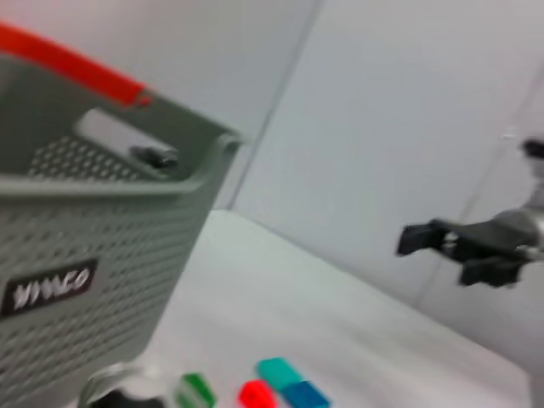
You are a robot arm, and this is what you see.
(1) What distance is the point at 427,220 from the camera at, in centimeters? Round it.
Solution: 89 centimeters, roughly.
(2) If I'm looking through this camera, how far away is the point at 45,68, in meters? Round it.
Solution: The point at 45,68 sits about 0.46 meters away.
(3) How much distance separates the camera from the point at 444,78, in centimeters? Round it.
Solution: Roughly 87 centimeters from the viewpoint.
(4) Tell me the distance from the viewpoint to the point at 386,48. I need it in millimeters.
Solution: Looks like 892 millimeters.
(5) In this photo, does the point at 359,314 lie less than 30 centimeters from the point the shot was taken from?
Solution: No
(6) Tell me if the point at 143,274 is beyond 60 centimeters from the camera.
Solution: No
